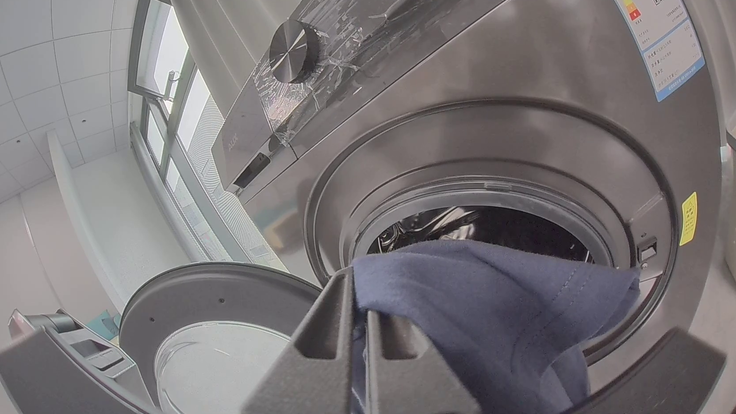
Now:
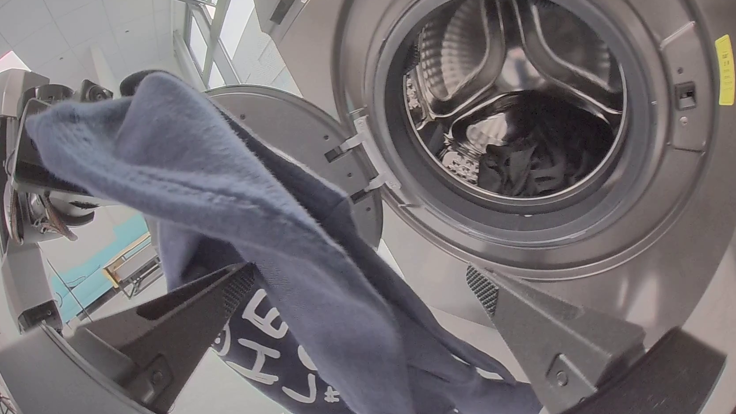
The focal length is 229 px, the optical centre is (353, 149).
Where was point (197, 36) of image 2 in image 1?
[154, 131]
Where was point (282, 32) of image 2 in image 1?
[248, 197]
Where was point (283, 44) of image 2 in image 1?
[250, 207]
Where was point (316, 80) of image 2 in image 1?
[290, 246]
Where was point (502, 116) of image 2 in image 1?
[472, 226]
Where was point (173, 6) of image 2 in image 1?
[130, 98]
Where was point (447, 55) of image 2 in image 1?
hidden
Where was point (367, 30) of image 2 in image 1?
[341, 217]
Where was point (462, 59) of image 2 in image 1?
hidden
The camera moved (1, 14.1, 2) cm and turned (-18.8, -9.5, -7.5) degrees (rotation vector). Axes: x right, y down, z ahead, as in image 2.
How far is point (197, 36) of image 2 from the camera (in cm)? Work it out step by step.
Same point in image 1: (154, 131)
Lens distortion: too large to triangulate
Depth by eye ≈ 260.8 cm
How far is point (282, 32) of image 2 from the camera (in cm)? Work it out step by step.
Same point in image 1: (248, 197)
Lens distortion: too large to triangulate
Depth by eye ≈ 36.7 cm
